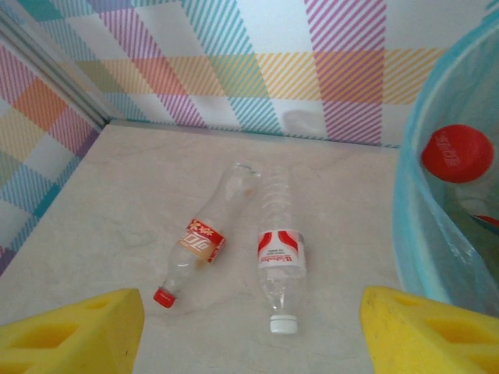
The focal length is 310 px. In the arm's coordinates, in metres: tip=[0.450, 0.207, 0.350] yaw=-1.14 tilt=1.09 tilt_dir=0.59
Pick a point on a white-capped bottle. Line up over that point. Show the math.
White-capped bottle: at (281, 253)
Going straight down, the gripper lands at: (333, 372)
Error right in the image ≈ -0.039 m
Error up in the image ≈ 0.127 m
Image right, in the arm's axes = (cos(yaw), sin(yaw)) = (cos(-1.14), sin(-1.14)) = (0.418, -0.909)
Image up, in the arm's axes = (-sin(yaw), cos(yaw)) = (0.909, 0.418)
Move = error right · image right + error up · image up = -0.039 · (0.418, -0.909) + 0.127 · (0.909, 0.418) = (0.099, 0.089) m
New position = tip + move = (0.450, 0.207) + (0.099, 0.089) = (0.549, 0.296) m
Distance to move = √(0.099² + 0.089²) = 0.133 m
Already lined up (within 0.02 m)? 0.133 ≥ 0.02, so no
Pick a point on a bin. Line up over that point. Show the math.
Bin: at (417, 210)
Going straight down, the gripper lands at: (333, 372)
Error right in the image ≈ 0.061 m
Error up in the image ≈ 0.037 m
Image right, in the arm's axes = (cos(yaw), sin(yaw)) = (cos(-1.14), sin(-1.14)) = (0.418, -0.909)
Image up, in the arm's axes = (-sin(yaw), cos(yaw)) = (0.909, 0.418)
Move = error right · image right + error up · image up = 0.061 · (0.418, -0.909) + 0.037 · (0.909, 0.418) = (0.059, -0.040) m
New position = tip + move = (0.450, 0.207) + (0.059, -0.040) = (0.509, 0.167) m
Distance to move = √(0.059² + (-0.040)²) = 0.071 m
Already lined up (within 0.02 m)? 0.071 ≥ 0.02, so no
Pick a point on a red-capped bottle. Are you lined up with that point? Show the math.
Red-capped bottle: at (199, 238)
Going straight down, the gripper lands at: (333, 372)
Error right in the image ≈ -0.156 m
Error up in the image ≈ 0.168 m
Image right, in the arm's axes = (cos(yaw), sin(yaw)) = (cos(-1.14), sin(-1.14)) = (0.418, -0.909)
Image up, in the arm's axes = (-sin(yaw), cos(yaw)) = (0.909, 0.418)
Move = error right · image right + error up · image up = -0.156 · (0.418, -0.909) + 0.168 · (0.909, 0.418) = (0.088, 0.212) m
New position = tip + move = (0.450, 0.207) + (0.088, 0.212) = (0.538, 0.419) m
Distance to move = √(0.088² + 0.212²) = 0.230 m
Lined up (within 0.02 m)? 0.230 ≥ 0.02, so no
